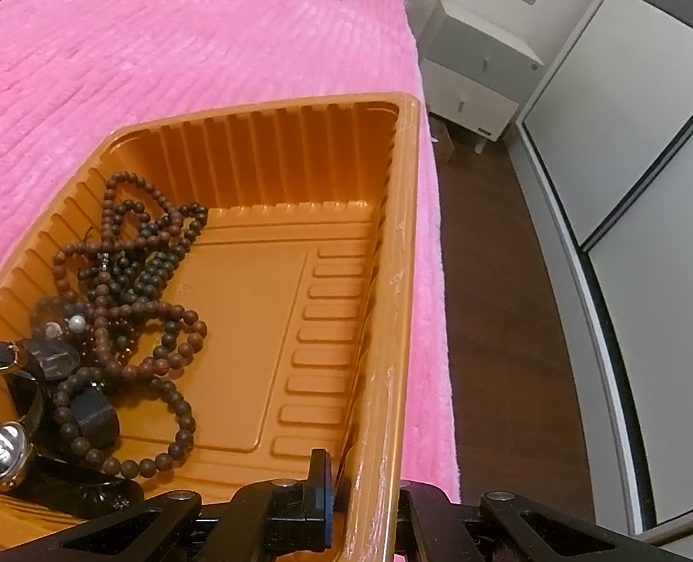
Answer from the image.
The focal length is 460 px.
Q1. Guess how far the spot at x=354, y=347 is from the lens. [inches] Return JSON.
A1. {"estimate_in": 8.6}

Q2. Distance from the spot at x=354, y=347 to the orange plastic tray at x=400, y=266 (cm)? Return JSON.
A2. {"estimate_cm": 7.2}

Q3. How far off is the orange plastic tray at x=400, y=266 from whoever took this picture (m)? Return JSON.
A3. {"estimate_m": 0.159}

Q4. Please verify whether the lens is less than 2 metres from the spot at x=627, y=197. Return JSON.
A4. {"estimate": true}

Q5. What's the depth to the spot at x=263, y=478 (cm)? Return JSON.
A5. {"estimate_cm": 17.8}

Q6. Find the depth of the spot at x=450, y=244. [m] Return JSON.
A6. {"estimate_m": 1.361}

